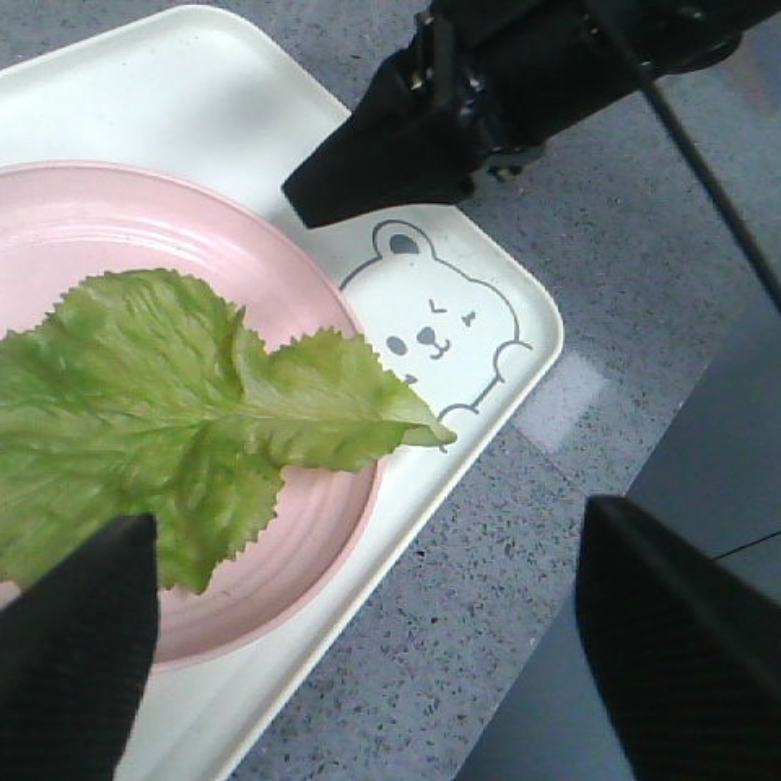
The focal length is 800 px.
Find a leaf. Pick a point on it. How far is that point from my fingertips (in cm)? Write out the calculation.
Where the fingertips would meet: pixel (363, 556), depth ≈ 12.0 cm
Leaf: pixel (142, 399), depth ≈ 28.6 cm
Forward = object depth − fingertip depth = 28.6 − 12.0 = 16.6 cm
Right of the fingertips ≈ -7.8 cm
Down from the fingertips ≈ -1.5 cm
Distance = √(forward² + right² + down²) = √(16.6² + (-7.8)² + (-1.5)²) = 18.4 cm
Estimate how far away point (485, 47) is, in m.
0.26
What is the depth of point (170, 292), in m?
0.29
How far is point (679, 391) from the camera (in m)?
0.43
